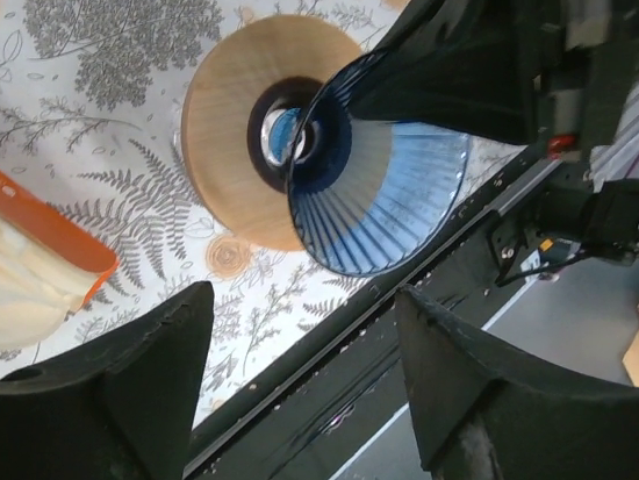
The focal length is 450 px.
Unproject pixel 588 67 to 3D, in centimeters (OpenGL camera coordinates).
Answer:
(7.3, 4.7, -12.4)

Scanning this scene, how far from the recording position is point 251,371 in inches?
16.38

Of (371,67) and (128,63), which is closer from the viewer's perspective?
(371,67)

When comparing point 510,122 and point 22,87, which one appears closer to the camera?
point 510,122

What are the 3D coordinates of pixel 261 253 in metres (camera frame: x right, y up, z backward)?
(-0.051, -0.012, -0.398)

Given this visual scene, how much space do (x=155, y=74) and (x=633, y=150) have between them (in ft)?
2.222

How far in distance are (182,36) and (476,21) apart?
0.270 m

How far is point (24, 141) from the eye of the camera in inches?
11.48

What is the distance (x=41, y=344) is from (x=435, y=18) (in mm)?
332

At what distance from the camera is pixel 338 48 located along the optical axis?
23.4cm

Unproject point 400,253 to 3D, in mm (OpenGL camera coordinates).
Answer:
(37, -6, -208)

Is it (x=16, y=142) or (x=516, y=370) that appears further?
(x=16, y=142)

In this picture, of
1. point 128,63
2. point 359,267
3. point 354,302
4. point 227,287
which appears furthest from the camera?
point 354,302

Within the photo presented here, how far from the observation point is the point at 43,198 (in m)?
0.303

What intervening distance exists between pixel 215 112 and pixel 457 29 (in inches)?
4.71

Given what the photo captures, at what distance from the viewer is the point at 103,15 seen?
0.300 meters

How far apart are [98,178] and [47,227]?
0.198 feet

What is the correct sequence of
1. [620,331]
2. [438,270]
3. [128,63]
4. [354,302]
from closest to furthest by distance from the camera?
[128,63] < [354,302] < [438,270] < [620,331]

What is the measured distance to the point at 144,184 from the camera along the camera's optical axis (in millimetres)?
336

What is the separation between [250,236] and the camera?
229 millimetres

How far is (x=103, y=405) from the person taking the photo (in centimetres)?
6.9

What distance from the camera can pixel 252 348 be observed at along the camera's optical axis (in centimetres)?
41.2

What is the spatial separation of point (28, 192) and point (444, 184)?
0.269 metres
